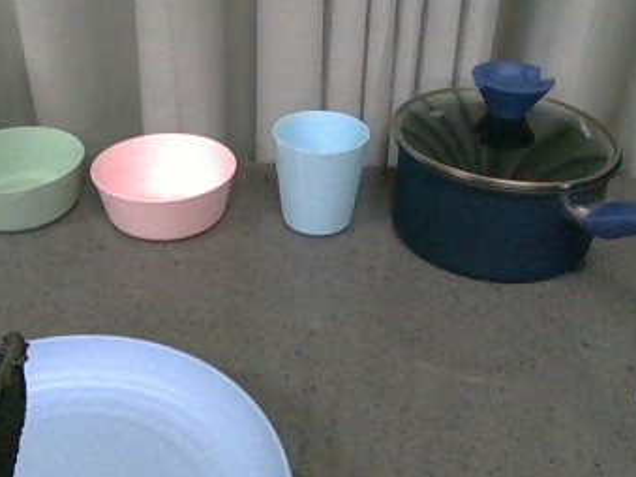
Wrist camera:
**Is the dark blue lidded saucepan at (507,184) still farther away than 700 millimeters along the line the tool tip is pointing? (yes/no)**
No.

**Could you work out how far sideways the hand needs to shift to line up with the dark blue lidded saucepan at (507,184)?**
Right 151 millimeters.

